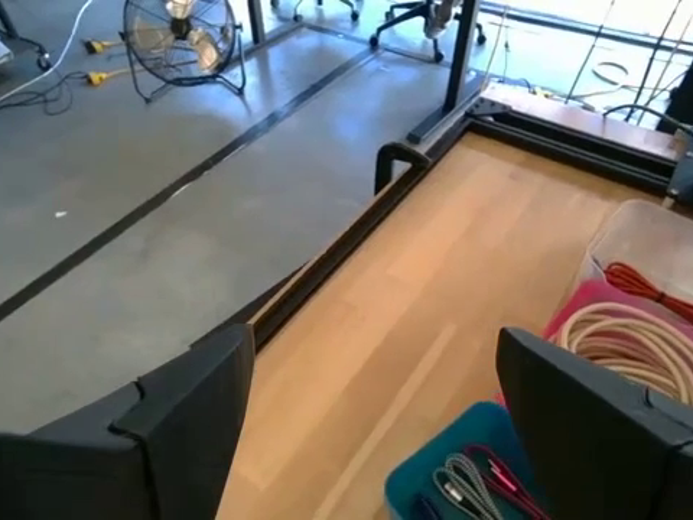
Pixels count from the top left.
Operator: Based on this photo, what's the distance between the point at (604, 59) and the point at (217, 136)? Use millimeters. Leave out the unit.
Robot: 2233
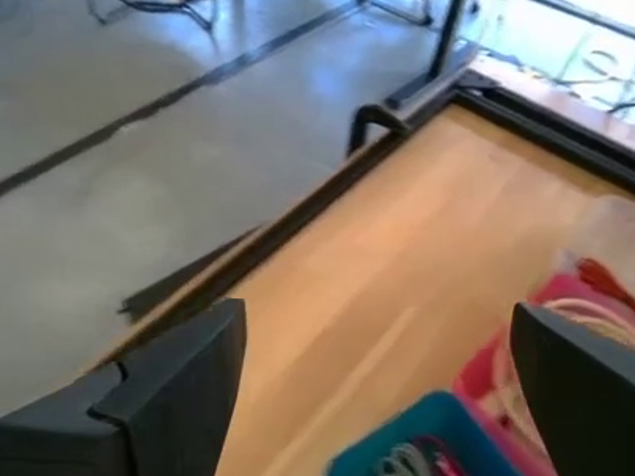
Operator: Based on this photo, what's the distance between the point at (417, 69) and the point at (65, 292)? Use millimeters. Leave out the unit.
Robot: 1868
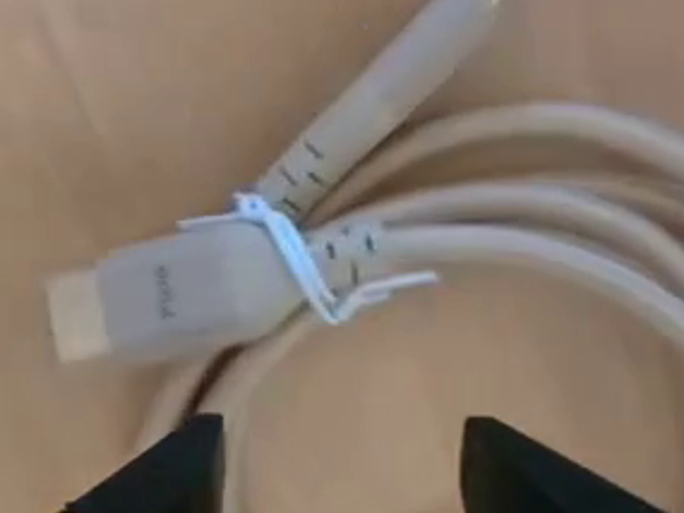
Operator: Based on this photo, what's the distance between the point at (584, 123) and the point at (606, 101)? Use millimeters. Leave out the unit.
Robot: 8
